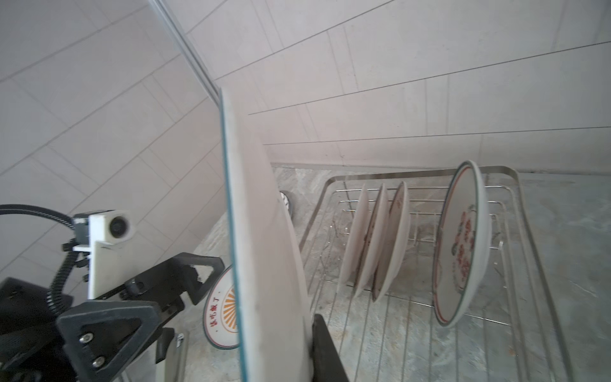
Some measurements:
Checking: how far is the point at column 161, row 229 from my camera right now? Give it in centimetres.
70.8
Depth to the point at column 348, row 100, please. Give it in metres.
0.530
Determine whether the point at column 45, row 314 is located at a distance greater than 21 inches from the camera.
no
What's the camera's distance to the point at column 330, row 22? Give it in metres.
0.428
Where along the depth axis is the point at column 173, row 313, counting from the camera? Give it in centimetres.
27.2
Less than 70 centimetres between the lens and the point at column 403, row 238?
yes
